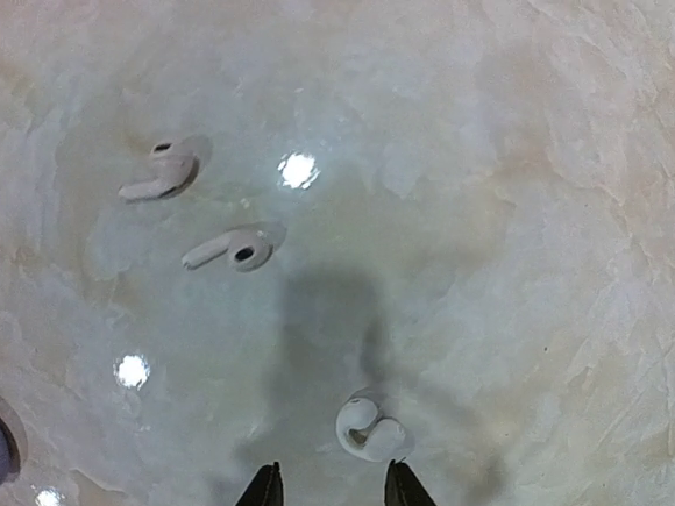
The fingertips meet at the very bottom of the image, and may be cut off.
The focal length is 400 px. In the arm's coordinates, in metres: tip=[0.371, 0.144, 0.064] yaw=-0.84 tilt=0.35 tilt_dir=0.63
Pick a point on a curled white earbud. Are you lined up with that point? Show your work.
Curled white earbud: pixel (368, 429)
Going straight down, the gripper lands at: (326, 402)
Error right in the picture ≈ 0.016 m
Error up in the picture ≈ -0.013 m
Picture right, in the arm's axes = (cos(yaw), sin(yaw)) = (cos(-0.84), sin(-0.84)) = (0.667, -0.745)
Picture up, in the arm's axes = (-sin(yaw), cos(yaw)) = (0.745, 0.667)
Move = error right × picture right + error up × picture up = 0.016 × (0.667, -0.745) + (-0.013) × (0.745, 0.667) = (0.001, -0.021) m
Target = tip + move = (0.371, 0.144) + (0.001, -0.021) = (0.372, 0.123) m
Length of the move = √(0.001² + (-0.021)²) = 0.021 m
Lined up (within 0.02 m)? 0.021 ≥ 0.02, so no
